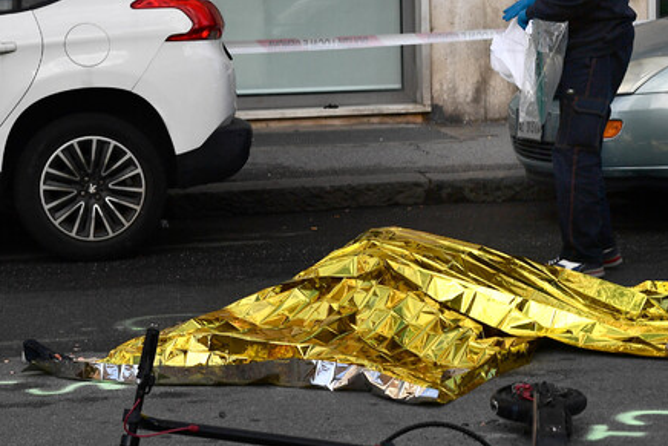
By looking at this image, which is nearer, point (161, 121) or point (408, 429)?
point (408, 429)

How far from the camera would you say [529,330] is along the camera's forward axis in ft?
18.0

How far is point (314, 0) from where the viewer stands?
12.7m

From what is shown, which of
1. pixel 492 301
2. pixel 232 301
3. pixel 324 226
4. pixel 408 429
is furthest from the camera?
pixel 324 226

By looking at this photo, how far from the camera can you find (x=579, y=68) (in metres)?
6.85

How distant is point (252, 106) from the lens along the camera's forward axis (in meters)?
12.6

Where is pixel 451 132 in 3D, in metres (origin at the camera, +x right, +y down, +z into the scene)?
(0.92, -0.71, 11.80)

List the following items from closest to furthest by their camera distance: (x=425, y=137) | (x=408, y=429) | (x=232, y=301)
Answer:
1. (x=408, y=429)
2. (x=232, y=301)
3. (x=425, y=137)

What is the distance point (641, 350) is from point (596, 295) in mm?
518

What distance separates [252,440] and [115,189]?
395cm

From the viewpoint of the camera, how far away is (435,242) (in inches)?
234

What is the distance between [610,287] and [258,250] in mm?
2502

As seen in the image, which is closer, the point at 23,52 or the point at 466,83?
the point at 23,52

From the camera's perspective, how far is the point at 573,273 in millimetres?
6119

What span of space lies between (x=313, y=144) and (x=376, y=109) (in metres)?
1.35

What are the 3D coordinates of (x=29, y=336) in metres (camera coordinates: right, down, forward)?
(-1.23, 0.46, 6.18)

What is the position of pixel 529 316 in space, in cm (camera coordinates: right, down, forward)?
(72, 34, 555)

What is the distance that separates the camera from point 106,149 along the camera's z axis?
7.58 m

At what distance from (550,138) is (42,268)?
267 centimetres

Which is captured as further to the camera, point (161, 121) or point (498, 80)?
point (498, 80)

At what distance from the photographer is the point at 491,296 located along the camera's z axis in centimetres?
557

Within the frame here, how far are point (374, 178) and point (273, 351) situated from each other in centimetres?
431

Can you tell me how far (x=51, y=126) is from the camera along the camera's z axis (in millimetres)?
7555
